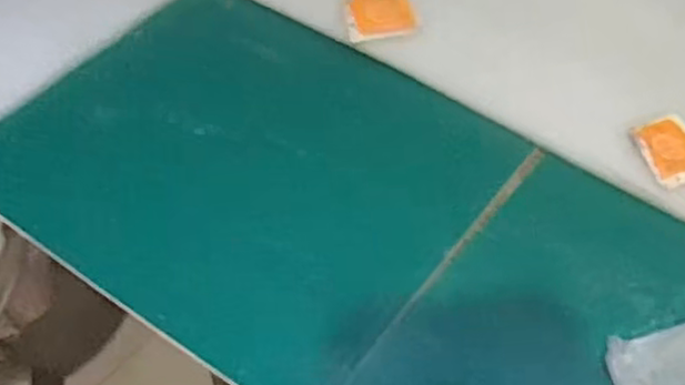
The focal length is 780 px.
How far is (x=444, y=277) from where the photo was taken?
40.5 centimetres

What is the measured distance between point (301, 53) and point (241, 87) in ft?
0.152

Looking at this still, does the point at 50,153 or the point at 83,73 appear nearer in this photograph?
the point at 50,153

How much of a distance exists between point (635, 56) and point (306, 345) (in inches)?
11.32

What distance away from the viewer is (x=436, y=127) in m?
0.472

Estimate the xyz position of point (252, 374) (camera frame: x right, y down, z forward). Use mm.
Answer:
(-40, 83, 362)

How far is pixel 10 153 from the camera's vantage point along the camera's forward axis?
17.57 inches

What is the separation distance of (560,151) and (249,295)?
0.205 metres

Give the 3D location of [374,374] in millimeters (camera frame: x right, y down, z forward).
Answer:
(15, 86, 367)

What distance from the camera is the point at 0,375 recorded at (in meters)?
0.993

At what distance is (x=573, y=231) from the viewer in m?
0.427

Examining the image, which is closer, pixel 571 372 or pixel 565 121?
pixel 571 372

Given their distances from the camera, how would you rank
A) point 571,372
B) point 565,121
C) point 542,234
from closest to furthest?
1. point 571,372
2. point 542,234
3. point 565,121

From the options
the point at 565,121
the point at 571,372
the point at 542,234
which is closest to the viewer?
the point at 571,372

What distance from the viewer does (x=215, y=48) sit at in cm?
51.1

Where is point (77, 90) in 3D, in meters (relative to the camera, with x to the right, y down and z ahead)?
(-0.157, -0.061, 0.486)

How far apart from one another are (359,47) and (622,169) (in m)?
0.183

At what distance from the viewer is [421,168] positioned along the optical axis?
45.5cm

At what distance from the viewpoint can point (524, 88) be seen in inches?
19.13

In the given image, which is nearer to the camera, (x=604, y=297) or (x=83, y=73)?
(x=604, y=297)

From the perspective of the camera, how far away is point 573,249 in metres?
0.420

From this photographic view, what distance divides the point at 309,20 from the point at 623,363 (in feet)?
1.002

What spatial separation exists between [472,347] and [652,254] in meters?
0.121
